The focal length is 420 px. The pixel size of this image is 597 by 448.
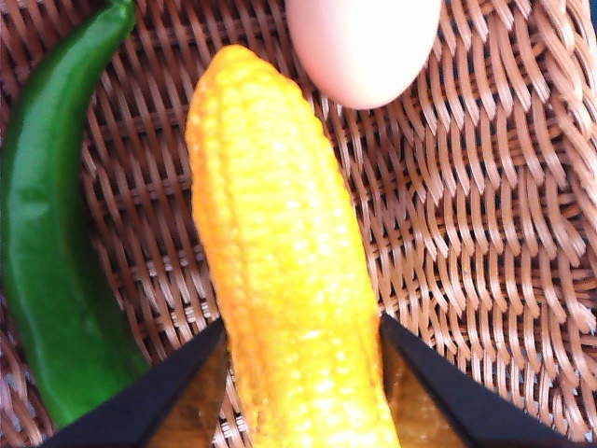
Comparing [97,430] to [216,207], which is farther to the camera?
[216,207]

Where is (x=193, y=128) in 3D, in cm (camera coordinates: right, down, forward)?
(-2.8, -2.4, 10.7)

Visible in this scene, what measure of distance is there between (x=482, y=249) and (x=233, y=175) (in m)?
0.089

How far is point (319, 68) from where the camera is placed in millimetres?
125

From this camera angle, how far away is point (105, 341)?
0.383 ft

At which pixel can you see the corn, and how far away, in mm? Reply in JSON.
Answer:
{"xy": [281, 262], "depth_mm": 102}

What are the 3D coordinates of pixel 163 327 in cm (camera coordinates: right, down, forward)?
(-4.8, 3.5, 14.5)

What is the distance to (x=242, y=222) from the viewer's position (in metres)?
0.102

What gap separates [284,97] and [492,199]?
7.3cm

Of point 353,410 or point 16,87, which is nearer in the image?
point 353,410

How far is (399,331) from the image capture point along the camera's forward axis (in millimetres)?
108

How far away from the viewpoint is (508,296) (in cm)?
14.0

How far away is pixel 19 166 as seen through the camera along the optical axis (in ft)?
0.367

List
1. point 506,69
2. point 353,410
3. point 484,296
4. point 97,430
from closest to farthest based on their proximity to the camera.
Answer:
point 97,430
point 353,410
point 506,69
point 484,296

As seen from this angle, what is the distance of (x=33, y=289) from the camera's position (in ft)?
0.366

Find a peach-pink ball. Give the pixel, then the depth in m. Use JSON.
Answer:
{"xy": [364, 42], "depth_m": 0.115}

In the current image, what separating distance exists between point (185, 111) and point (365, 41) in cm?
6.4

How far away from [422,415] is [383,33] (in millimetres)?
94

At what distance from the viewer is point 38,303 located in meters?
0.112

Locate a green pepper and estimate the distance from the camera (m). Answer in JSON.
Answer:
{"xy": [47, 253], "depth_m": 0.112}
